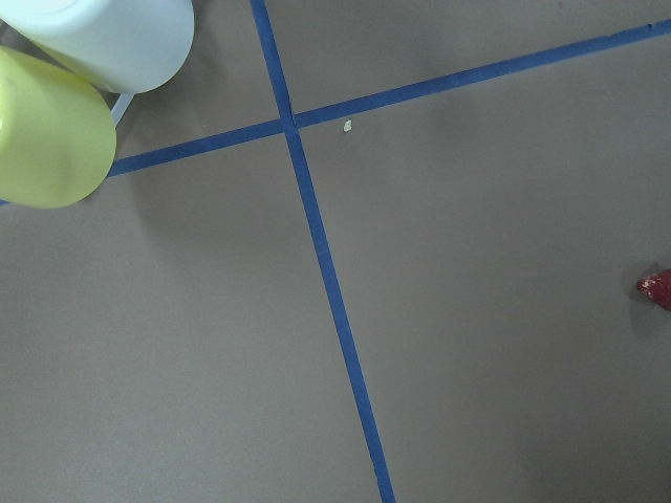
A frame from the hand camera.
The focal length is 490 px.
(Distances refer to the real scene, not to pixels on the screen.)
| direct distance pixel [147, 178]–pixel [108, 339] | 0.114 m |
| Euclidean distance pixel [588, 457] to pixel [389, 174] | 0.255 m |
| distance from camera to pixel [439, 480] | 0.355 m |
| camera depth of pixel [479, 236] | 0.344 m |
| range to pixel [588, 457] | 0.359 m |
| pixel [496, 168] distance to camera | 0.342 m |
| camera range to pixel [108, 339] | 0.338 m |
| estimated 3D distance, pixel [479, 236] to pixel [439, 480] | 0.180 m |
